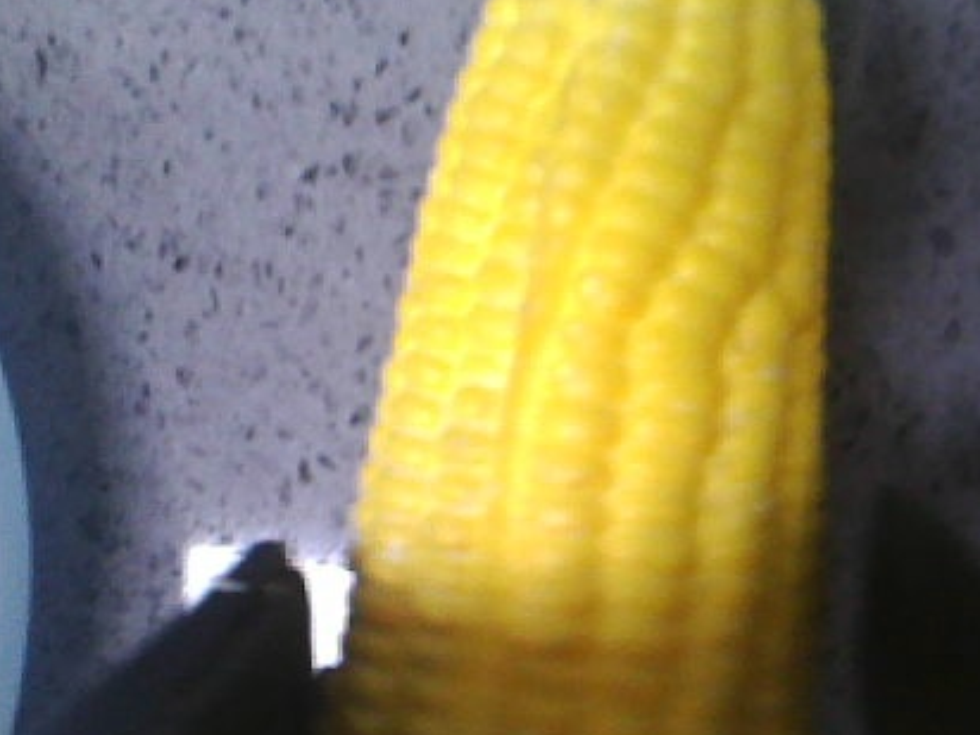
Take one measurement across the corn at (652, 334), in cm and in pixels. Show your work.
Physical span ~ 4.2 cm
Edges: (400, 325), (821, 341)
Span in the image = sqrt((821 - 400)**2 + (341 - 325)**2) = 421 px
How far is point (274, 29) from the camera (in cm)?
16.4
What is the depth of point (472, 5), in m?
0.159
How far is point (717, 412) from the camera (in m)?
0.107
